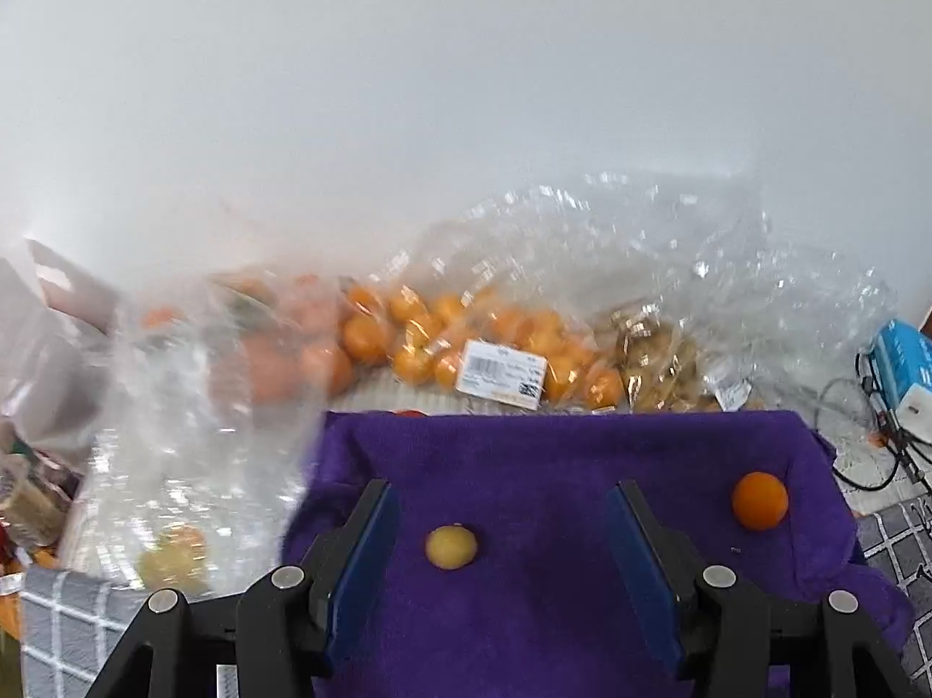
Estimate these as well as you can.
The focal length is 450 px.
Width of the small yellow-green fruit please. (Unit: millimeters) Tell me briefly.

The estimated width of the small yellow-green fruit is 30mm.

Can you tell how far the purple cloth is from the camera, in millimeters? Tell me briefly.

In camera coordinates, the purple cloth has a depth of 234mm.

